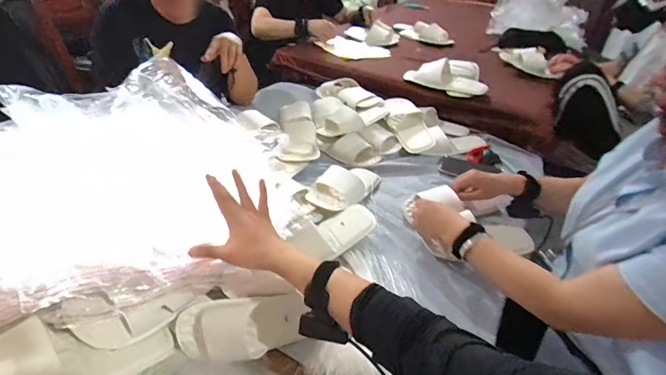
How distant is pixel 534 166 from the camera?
3.196ft

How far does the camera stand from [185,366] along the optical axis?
0.526 m

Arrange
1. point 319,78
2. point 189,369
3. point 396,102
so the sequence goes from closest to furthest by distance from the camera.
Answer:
point 189,369 → point 396,102 → point 319,78

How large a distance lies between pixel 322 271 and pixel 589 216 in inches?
18.86

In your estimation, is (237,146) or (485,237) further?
(237,146)

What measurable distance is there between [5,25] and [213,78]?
0.626m

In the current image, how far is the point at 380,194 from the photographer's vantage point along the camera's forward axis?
2.821 ft

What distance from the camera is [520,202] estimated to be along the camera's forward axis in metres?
0.803

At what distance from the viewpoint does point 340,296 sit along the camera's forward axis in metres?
0.446

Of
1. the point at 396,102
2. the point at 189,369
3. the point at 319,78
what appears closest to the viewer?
the point at 189,369

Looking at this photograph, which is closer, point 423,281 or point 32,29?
point 423,281

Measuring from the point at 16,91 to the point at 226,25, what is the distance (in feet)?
2.327

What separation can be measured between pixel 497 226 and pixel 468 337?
0.489 metres

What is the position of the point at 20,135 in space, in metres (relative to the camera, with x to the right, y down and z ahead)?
(-0.464, -0.076, 0.546)

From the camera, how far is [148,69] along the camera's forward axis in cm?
72.1

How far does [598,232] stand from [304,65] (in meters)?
1.001

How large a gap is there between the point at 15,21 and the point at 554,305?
5.134ft

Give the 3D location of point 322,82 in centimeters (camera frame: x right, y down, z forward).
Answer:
(-3.7, -35.5, 124.4)

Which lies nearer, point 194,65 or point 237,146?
point 237,146

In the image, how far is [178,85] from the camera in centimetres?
70.4

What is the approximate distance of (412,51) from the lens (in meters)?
1.353

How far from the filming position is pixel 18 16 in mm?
1112

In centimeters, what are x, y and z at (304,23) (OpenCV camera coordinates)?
(-10.2, -59.8, 134.5)
